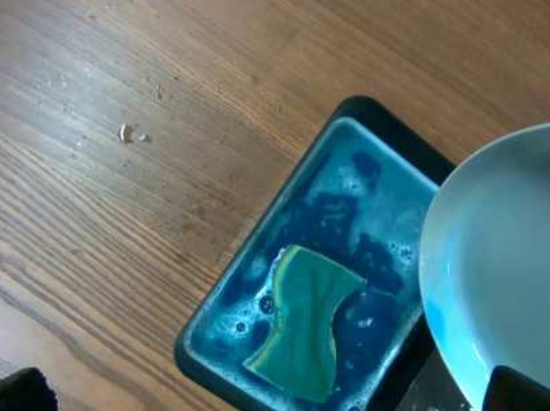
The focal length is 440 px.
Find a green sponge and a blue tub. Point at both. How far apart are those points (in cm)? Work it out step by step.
Green sponge: at (305, 324), depth ≈ 37.4 cm
Blue tub: at (241, 284), depth ≈ 37.3 cm
Offset in the image plane ≈ 6.5 cm
Depth offset = 37.4 - 37.3 = 0.1 cm
Distance = sqrt(offset in the image plane^2 + depth offset^2) = sqrt(6.5^2 + 0.1^2) = 6.5 cm
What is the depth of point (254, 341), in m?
0.372
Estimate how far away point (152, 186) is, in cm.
36.7
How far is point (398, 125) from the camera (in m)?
0.404
